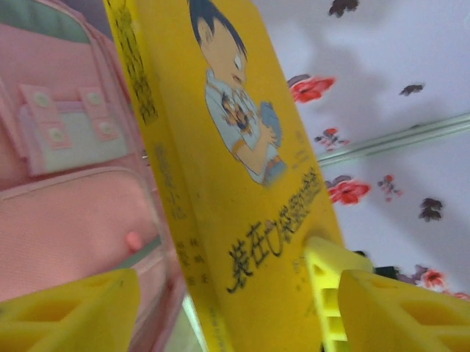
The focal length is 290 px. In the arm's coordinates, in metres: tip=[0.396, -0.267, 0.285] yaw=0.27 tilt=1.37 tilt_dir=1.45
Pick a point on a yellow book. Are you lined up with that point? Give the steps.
Yellow book: at (220, 147)
Going straight down, the gripper lands at: (227, 267)
Error right in the image ≈ -0.012 m
Error up in the image ≈ 0.044 m
Image right, in the arm's axes = (cos(yaw), sin(yaw)) = (cos(0.27), sin(0.27)) = (0.964, 0.267)
Image up, in the arm's axes = (-sin(yaw), cos(yaw)) = (-0.267, 0.964)
Move = error right × image right + error up × image up = -0.012 × (0.964, 0.267) + 0.044 × (-0.267, 0.964) = (-0.023, 0.039) m
New position = tip + move = (0.396, -0.267) + (-0.023, 0.039) = (0.373, -0.228) m
Distance to move = √((-0.023)² + 0.039²) = 0.045 m
Lined up (within 0.02 m)? 0.045 ≥ 0.02, so no
